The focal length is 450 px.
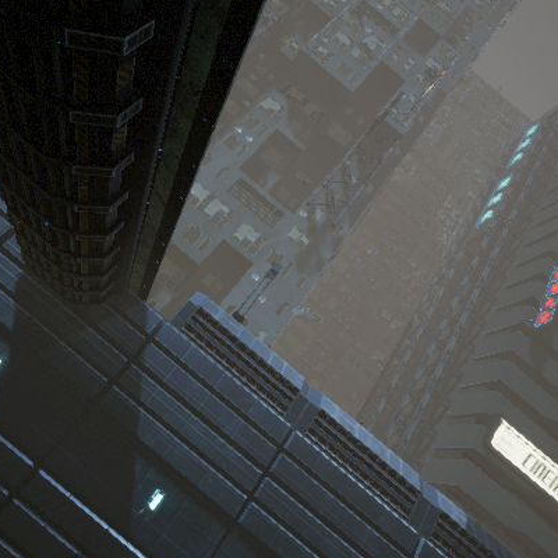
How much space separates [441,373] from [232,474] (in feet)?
108

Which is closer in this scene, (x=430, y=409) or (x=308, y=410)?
(x=308, y=410)

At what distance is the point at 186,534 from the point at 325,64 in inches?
1513

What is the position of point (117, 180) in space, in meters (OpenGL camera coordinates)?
(-3.04, 1.85, -8.09)

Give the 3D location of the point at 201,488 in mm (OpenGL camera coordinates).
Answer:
(-2537, -6779, -14222)

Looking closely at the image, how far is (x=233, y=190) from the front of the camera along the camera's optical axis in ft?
121

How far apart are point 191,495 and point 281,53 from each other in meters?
38.7

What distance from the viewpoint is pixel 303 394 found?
57.2ft

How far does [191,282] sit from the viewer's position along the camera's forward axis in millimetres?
36419

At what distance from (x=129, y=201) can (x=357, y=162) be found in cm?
3523

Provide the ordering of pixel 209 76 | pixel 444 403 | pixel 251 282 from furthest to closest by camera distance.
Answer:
pixel 444 403 > pixel 251 282 > pixel 209 76

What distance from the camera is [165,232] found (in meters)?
11.1

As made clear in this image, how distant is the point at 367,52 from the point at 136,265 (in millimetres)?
37853

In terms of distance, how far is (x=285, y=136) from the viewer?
1563 inches

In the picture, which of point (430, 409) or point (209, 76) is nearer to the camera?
point (209, 76)

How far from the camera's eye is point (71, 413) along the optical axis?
13615mm

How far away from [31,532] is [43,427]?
285 cm

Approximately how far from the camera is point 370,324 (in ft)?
220

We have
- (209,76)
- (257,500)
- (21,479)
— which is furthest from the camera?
(257,500)

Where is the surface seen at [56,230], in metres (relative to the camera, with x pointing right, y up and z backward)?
(-4.87, 1.05, -9.29)

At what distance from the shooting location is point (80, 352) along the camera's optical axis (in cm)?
1418

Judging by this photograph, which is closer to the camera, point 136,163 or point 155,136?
point 155,136

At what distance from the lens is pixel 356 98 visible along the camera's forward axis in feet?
147
